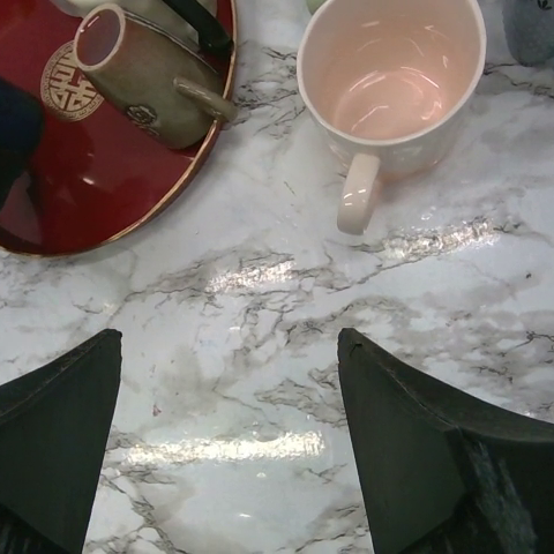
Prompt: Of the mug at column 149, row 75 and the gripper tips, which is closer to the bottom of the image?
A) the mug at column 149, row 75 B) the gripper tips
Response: B

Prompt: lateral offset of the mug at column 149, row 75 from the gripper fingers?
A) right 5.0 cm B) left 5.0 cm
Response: B

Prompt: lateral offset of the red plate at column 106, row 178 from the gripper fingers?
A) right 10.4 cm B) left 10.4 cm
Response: B

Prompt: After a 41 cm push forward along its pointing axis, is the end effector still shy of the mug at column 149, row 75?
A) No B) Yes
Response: A

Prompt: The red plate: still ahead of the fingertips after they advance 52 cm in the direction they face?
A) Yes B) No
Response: B

